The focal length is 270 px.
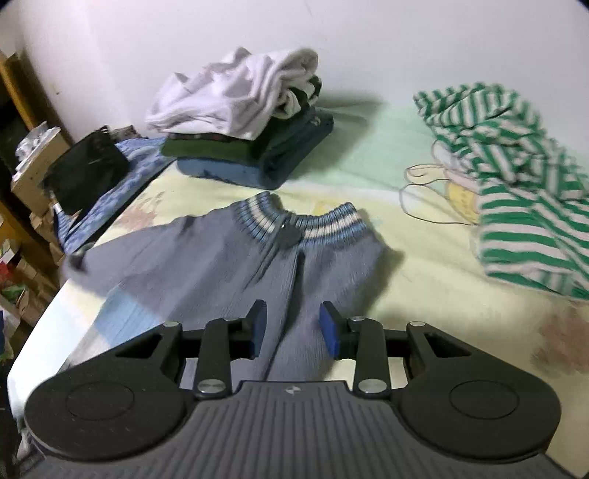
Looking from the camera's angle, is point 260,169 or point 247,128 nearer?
point 247,128

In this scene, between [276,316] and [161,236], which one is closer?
[276,316]

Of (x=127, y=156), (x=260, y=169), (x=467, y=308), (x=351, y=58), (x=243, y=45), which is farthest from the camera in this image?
(x=127, y=156)

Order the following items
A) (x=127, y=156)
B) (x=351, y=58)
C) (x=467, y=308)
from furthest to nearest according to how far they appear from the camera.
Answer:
(x=127, y=156)
(x=351, y=58)
(x=467, y=308)

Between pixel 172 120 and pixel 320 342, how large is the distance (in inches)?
13.02

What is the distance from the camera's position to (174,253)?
317 mm

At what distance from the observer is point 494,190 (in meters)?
0.23

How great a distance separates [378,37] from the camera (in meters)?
0.33

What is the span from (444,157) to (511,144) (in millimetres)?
109

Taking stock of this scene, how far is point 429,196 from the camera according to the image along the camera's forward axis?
276 mm

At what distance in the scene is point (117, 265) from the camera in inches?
13.19

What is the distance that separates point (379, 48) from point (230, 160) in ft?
0.99

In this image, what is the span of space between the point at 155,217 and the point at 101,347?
223mm

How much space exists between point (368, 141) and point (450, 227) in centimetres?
19.6

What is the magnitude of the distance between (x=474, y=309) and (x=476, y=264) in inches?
1.82

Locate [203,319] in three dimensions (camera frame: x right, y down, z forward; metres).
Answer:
(-0.085, 0.075, 0.240)

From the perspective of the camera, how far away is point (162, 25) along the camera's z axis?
47.0cm

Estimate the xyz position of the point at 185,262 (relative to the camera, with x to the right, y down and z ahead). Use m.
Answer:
(-0.126, 0.026, 0.300)

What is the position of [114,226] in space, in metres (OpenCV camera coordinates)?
(-0.333, -0.026, 0.430)

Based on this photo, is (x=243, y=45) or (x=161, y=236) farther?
(x=243, y=45)

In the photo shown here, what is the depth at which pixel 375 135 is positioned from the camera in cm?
38.3

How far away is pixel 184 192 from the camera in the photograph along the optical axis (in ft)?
1.38

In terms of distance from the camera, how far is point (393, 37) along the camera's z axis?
1.050 feet
